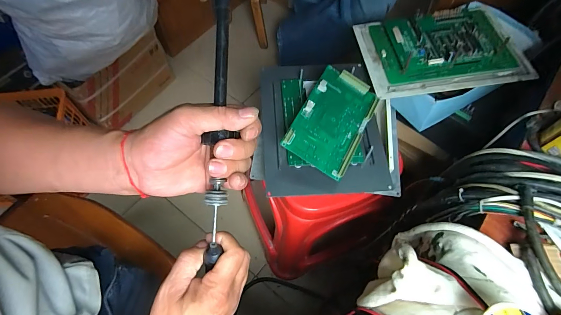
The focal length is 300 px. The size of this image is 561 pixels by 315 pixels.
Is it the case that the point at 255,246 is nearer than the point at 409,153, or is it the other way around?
the point at 409,153

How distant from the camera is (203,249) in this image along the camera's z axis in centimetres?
31.0

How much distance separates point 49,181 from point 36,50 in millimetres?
787

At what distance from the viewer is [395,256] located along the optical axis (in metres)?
0.390

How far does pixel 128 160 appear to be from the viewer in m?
0.264

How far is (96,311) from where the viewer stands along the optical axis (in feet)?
1.162

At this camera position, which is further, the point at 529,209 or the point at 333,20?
the point at 333,20

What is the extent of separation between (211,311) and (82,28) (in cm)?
82.0

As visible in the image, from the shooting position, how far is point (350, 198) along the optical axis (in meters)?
0.599

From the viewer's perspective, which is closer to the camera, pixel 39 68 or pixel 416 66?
pixel 416 66

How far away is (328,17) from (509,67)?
52.2cm

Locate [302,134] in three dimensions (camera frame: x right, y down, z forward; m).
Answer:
(0.037, -0.040, 0.521)

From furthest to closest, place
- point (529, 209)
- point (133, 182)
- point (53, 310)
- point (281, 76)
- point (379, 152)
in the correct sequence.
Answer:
point (281, 76), point (379, 152), point (529, 209), point (53, 310), point (133, 182)

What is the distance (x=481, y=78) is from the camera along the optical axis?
23.16 inches

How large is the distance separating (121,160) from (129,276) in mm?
253

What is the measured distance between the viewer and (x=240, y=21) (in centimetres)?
151.4

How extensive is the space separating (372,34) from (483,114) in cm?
30.6

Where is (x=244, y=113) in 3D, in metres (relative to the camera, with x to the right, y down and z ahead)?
(-0.033, -0.039, 0.268)

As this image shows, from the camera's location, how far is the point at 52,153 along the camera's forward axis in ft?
0.887

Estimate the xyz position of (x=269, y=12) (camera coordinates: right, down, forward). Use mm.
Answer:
(-59, -755, 1579)

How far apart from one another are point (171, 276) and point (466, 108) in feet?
2.266

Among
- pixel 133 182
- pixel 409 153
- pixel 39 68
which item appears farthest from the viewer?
pixel 39 68

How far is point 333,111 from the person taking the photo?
1.816 feet
